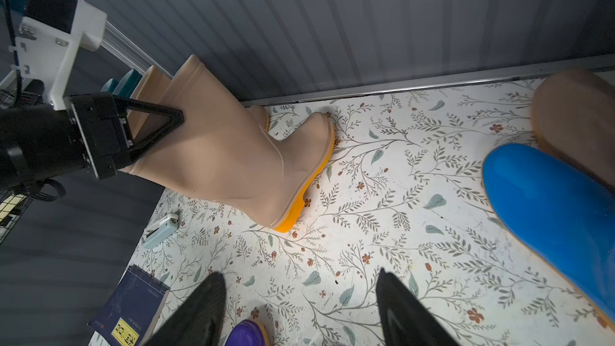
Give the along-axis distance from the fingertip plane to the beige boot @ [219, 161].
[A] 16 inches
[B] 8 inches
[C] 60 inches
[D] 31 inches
B
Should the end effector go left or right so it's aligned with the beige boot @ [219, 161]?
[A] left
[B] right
A
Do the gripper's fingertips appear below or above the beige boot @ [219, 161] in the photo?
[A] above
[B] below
B
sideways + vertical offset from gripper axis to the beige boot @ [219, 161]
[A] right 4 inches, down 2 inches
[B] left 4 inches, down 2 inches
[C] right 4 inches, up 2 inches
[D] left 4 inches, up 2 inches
B
